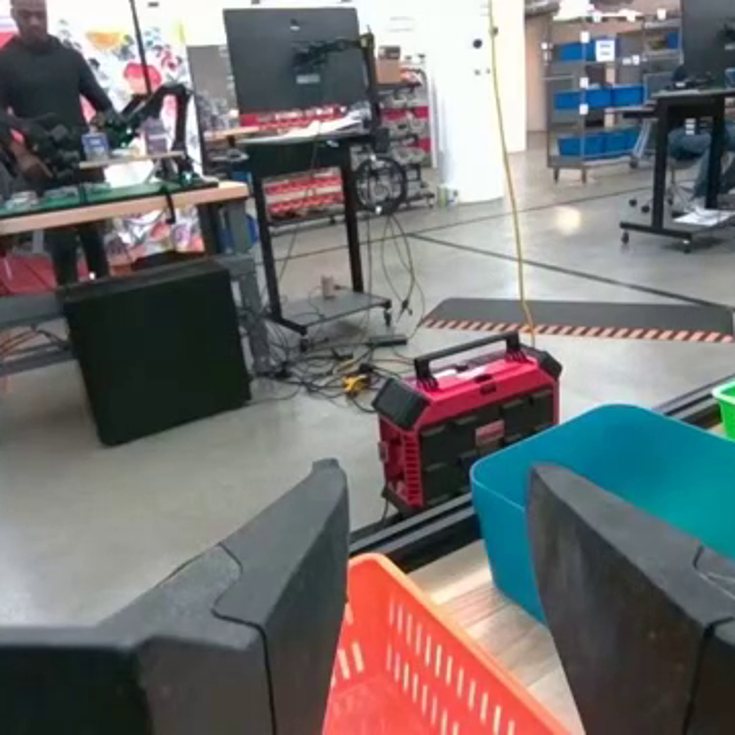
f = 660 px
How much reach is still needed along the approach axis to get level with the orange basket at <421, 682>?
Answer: Roughly 11.0 cm.
